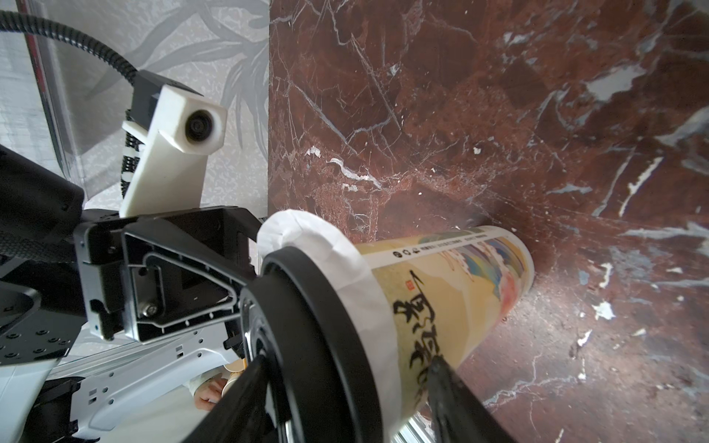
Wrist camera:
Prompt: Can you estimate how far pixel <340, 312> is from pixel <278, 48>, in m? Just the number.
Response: 0.531

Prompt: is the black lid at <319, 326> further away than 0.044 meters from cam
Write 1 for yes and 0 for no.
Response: 1

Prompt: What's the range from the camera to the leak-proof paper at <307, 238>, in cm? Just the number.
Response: 9.5

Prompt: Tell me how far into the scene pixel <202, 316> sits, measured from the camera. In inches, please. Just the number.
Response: 5.5

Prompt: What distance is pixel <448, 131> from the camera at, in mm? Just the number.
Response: 220

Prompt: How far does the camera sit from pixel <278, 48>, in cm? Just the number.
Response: 47.1

